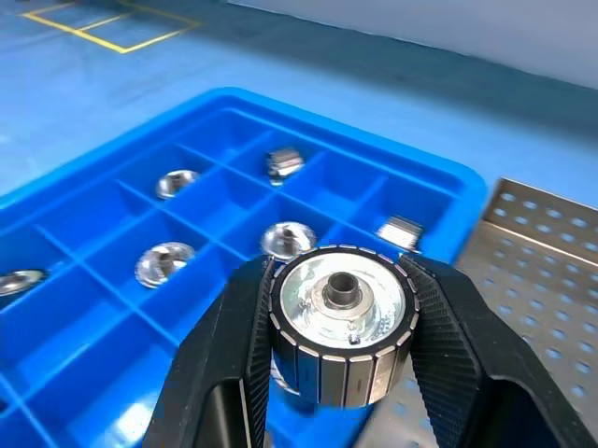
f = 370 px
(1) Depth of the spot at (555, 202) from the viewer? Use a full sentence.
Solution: The z-distance from the camera to the spot at (555, 202) is 24.8 cm.
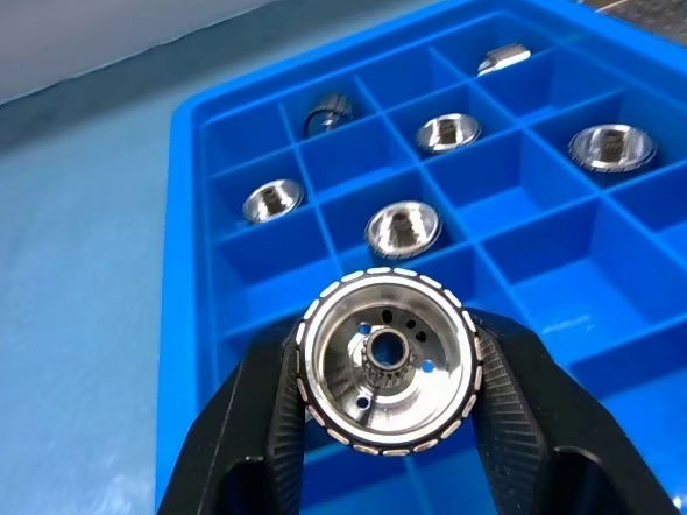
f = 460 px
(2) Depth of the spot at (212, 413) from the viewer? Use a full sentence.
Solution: The z-distance from the camera to the spot at (212, 413) is 7.1 cm.
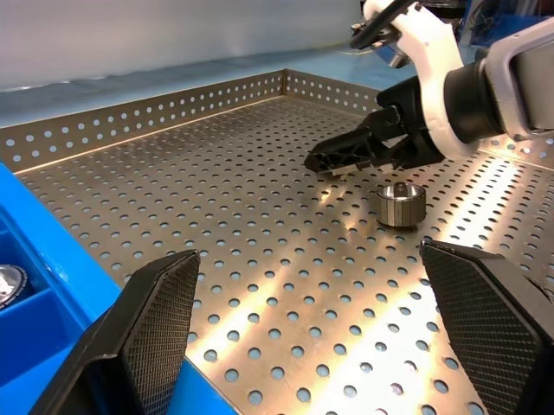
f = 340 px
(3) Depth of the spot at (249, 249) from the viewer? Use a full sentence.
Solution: The z-distance from the camera to the spot at (249, 249) is 23.7 cm.
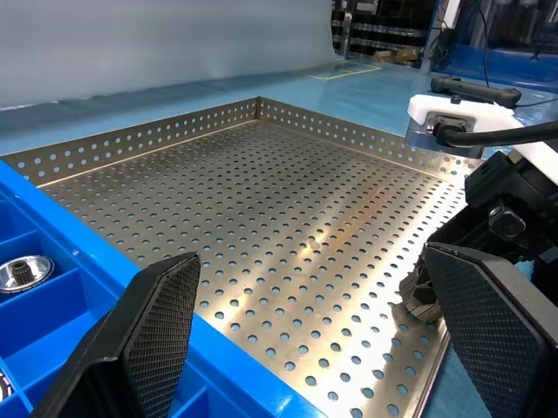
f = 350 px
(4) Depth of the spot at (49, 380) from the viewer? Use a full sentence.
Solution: The z-distance from the camera to the spot at (49, 380) is 15.0 cm.
